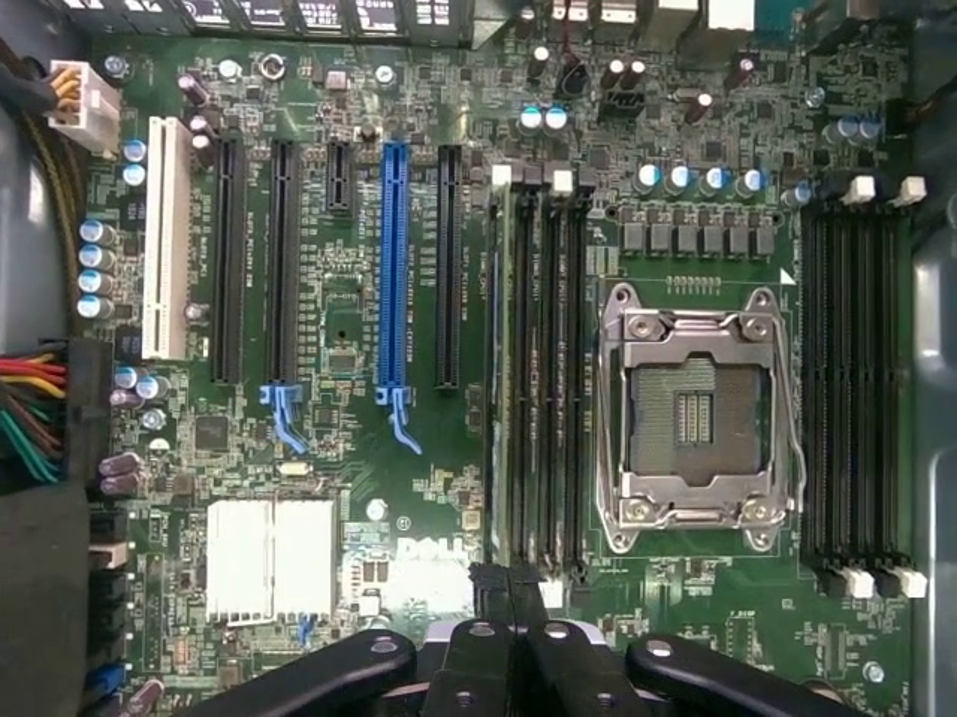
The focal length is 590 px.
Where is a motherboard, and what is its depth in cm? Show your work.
Pixel: (559, 227)
Edges: (115, 359), (906, 361)
Apparent size = sqrt((906 - 115)^2 + (361 - 359)^2) = 791 px
True size: about 30.4 cm
Depth = focal length * true size / apparent size = 590 * 30.4 / 791 = 22.7 cm
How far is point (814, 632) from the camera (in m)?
0.229
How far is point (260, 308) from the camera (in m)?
0.220
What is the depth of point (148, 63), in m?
0.220
